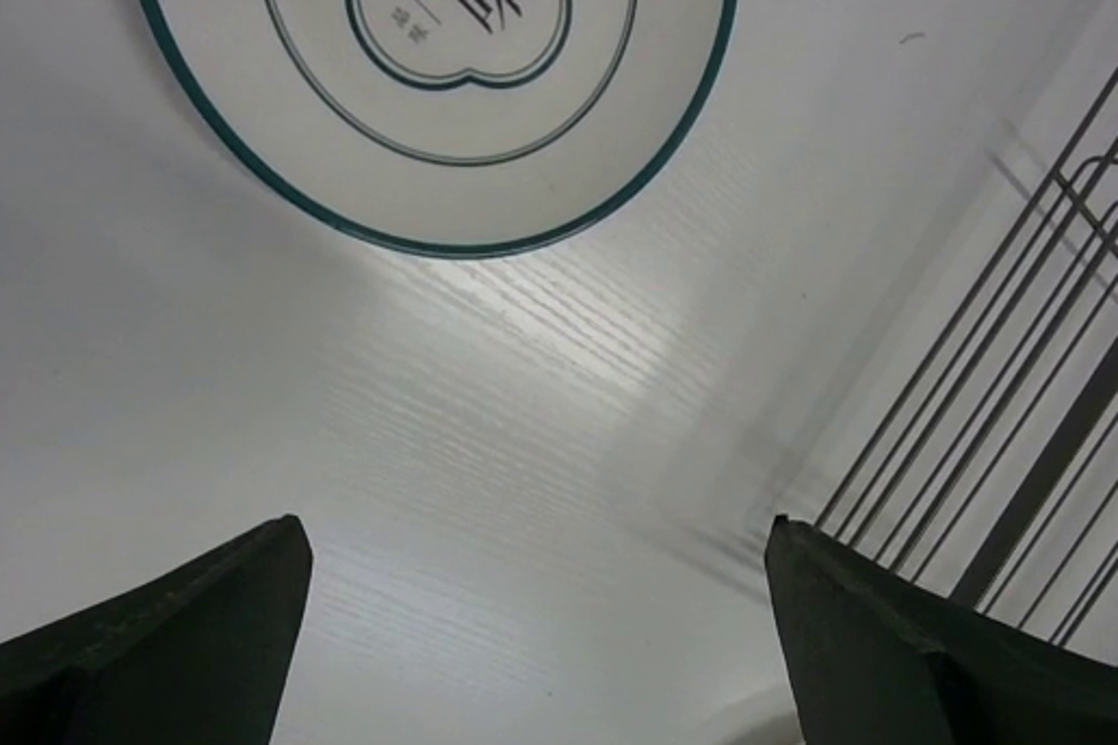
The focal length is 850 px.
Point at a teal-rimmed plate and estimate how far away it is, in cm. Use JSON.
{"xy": [460, 83], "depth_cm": 26.2}
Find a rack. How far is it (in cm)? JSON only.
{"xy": [1062, 438], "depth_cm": 26.4}
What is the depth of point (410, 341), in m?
0.285
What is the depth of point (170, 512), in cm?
27.3
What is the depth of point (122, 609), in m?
0.100
